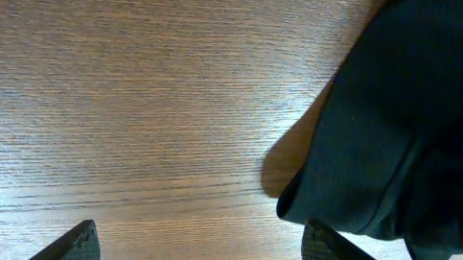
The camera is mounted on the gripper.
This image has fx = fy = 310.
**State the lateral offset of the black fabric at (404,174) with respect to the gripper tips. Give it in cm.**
Right by 13.5 cm.

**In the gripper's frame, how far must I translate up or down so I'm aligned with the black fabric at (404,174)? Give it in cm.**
Down by 4.8 cm.

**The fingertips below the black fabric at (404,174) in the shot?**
Yes.

